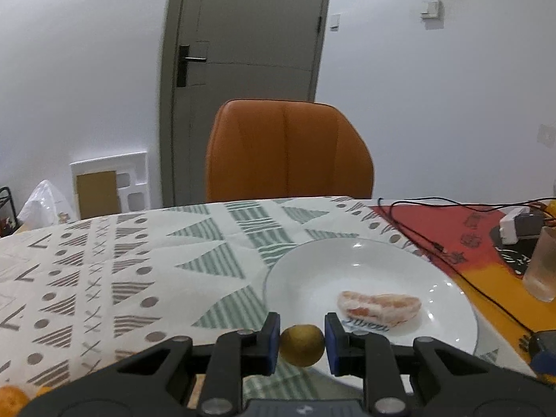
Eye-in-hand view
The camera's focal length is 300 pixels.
(1) To get to the small greenish-brown fruit @ <302, 345>, what vertical direction in the photo does the white plate @ <303, 278> need to move in?
Solution: Down
(2) Does the width of the pomelo segment exceed 6 cm?
Solution: No
(3) From where the camera sits, is the small greenish-brown fruit @ <302, 345> closer or farther than the pomelo segment?
Solution: Closer
(4) The white plate @ <303, 278> is fixed. To meet it, should the small greenish-brown fruit @ <302, 345> go farther from the camera or closer to the camera? Reply with one of those two words.
Solution: Farther
(5) Must the pomelo segment go left or right to be in the horizontal centre of the picture?
Solution: Left
